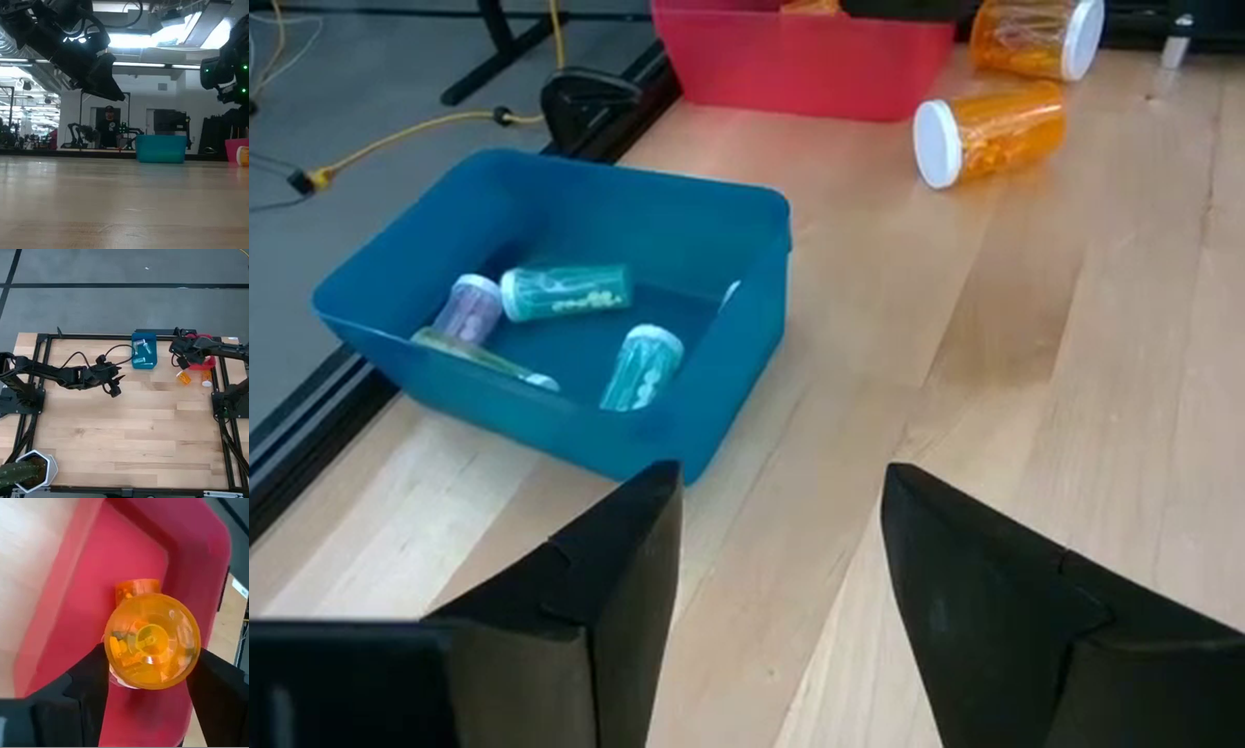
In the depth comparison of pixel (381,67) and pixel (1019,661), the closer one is pixel (1019,661).
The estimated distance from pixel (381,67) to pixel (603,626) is 371.3cm.
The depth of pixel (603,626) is 6.2cm.
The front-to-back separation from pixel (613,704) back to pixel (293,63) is 318.8cm.
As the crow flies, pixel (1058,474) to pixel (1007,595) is 20.9cm.
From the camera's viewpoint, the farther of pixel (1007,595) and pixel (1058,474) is pixel (1058,474).
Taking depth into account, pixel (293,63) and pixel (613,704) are 421.1cm apart.
